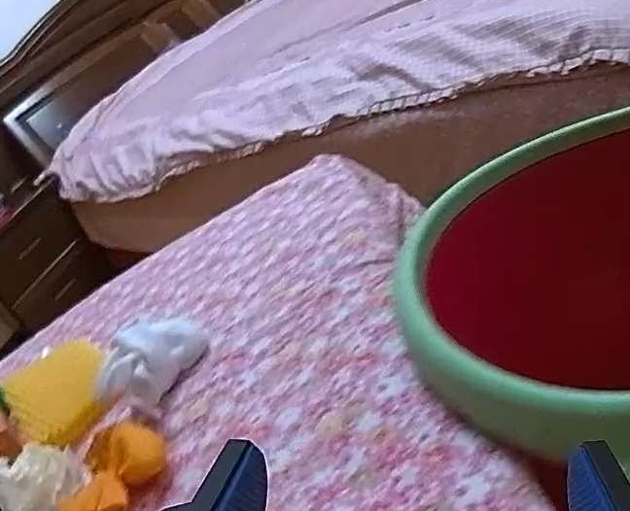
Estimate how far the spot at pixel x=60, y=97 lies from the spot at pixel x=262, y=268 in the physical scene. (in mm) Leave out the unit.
2113
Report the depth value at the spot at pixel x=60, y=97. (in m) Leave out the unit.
2.177
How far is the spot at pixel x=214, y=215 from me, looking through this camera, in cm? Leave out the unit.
142.1
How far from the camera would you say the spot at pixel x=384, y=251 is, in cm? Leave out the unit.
36.1
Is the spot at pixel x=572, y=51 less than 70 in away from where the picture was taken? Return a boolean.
True
